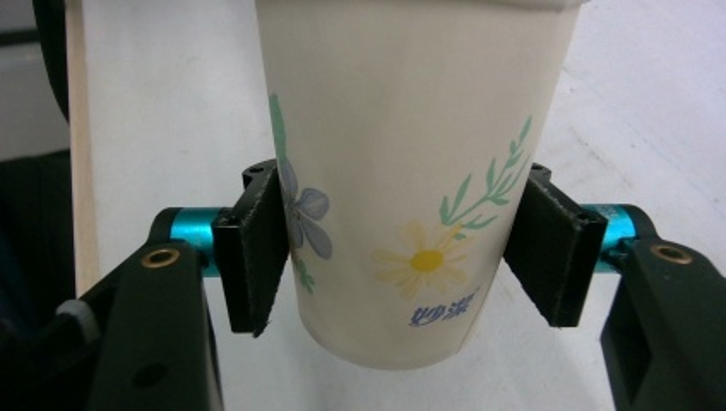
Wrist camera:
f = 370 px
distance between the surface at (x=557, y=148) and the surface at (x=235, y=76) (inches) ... 7.8
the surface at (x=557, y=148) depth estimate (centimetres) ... 21.5
